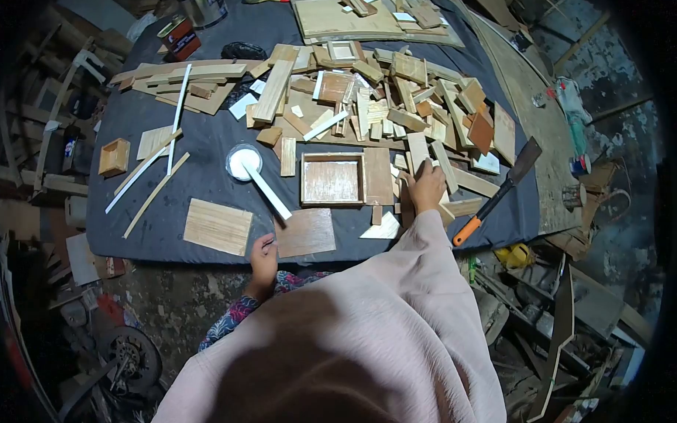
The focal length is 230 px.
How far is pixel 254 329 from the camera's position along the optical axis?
0.209 meters

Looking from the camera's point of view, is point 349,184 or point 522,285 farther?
point 522,285

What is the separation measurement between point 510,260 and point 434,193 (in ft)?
4.421

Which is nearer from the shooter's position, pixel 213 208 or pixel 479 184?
pixel 213 208

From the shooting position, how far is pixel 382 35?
2.002 ft

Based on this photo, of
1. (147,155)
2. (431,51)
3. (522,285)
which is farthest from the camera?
(522,285)

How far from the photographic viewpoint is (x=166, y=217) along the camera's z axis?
0.521 metres

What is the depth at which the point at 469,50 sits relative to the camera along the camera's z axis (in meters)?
0.660

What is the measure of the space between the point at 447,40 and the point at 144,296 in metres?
2.427

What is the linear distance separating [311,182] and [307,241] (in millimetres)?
148

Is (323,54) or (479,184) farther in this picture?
(479,184)

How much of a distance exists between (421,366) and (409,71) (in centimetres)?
64.3

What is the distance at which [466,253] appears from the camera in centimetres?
134.6

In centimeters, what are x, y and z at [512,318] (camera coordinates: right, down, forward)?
(135.0, 80.2, 119.8)

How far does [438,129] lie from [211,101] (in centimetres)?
68.5

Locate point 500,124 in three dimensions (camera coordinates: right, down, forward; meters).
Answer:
(0.560, -0.300, 0.588)

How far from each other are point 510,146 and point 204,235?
991mm

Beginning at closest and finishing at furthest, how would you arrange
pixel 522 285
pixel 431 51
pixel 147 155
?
pixel 147 155 < pixel 431 51 < pixel 522 285

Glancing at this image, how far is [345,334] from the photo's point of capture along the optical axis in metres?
0.215

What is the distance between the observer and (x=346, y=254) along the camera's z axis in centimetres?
57.9

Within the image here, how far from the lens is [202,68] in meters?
0.518

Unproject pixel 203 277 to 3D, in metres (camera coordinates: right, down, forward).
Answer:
(-0.880, 0.430, 1.245)

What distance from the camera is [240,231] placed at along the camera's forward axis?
1.754 ft
